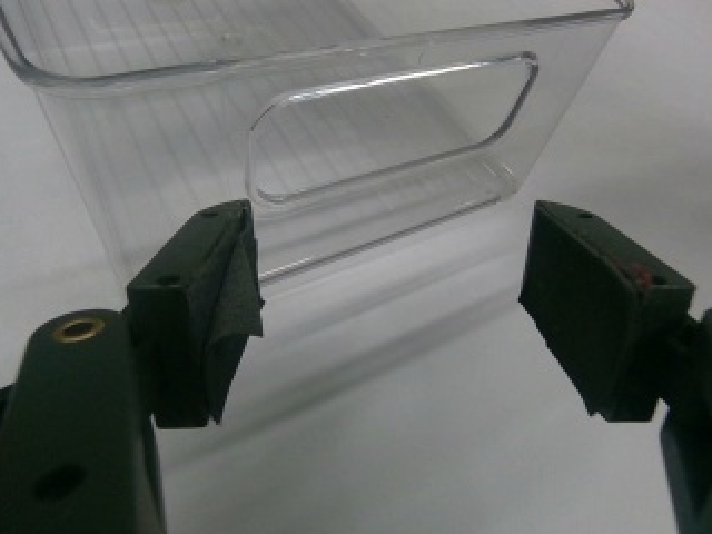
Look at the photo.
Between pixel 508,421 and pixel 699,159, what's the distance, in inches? I get 7.5 in.
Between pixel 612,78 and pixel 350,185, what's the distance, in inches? I get 7.5 in.
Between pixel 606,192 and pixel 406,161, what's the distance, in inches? I get 3.7 in.
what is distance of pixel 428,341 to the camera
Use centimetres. It's roughly 15.4 cm from the lens.
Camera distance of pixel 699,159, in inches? The depth is 9.4 in.
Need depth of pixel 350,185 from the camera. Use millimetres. Around 186 mm.
